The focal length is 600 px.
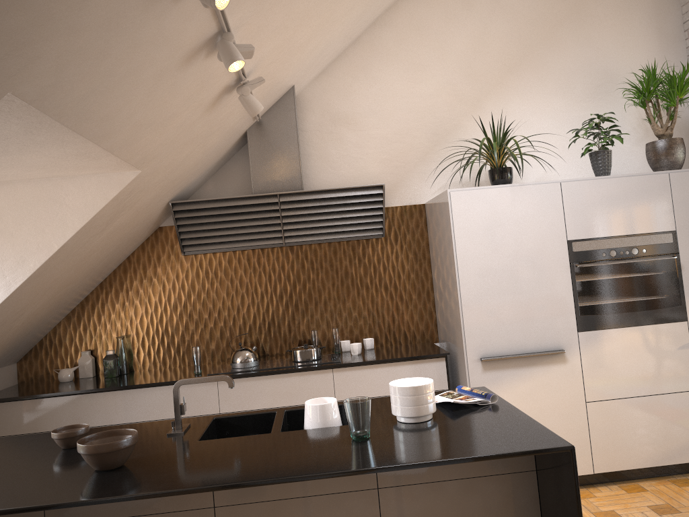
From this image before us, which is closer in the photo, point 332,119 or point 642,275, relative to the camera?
point 642,275

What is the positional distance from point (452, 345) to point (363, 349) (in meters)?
0.74

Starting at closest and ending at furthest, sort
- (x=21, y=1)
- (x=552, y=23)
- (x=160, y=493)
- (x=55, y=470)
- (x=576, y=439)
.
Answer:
(x=21, y=1) → (x=160, y=493) → (x=55, y=470) → (x=576, y=439) → (x=552, y=23)

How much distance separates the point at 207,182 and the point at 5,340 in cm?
173

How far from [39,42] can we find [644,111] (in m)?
4.52

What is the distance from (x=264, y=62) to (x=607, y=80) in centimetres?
292

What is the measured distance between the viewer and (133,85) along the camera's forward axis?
2463 mm

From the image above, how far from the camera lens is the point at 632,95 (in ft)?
15.0

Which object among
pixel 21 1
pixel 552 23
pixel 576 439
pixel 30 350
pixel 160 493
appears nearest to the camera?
pixel 21 1

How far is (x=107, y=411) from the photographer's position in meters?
3.85

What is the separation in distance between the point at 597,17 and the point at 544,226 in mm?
2086

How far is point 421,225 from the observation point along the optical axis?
15.3ft

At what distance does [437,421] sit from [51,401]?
2.72 metres

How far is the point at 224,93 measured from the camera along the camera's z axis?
337 centimetres

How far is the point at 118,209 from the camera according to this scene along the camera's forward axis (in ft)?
11.5

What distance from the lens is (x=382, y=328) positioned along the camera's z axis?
4577 mm

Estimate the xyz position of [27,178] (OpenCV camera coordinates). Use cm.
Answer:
(-171, -30, 322)

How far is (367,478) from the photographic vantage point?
2.20m

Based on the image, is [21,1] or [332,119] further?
[332,119]

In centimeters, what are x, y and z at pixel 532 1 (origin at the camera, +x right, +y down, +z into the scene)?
(152, -187, 482)

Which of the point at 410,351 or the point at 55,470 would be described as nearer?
the point at 55,470

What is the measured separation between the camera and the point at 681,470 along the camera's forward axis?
12.8 feet

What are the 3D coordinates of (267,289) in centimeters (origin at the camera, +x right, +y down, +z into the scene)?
(-59, 43, 455)
